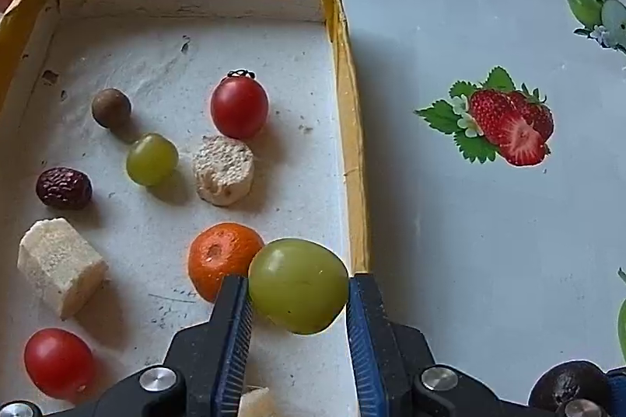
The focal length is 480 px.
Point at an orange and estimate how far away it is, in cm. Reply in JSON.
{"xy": [222, 259], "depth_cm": 18.9}
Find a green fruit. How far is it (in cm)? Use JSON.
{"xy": [298, 285], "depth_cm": 11.3}
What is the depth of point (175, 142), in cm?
25.0
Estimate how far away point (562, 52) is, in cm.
31.4
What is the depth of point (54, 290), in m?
0.178
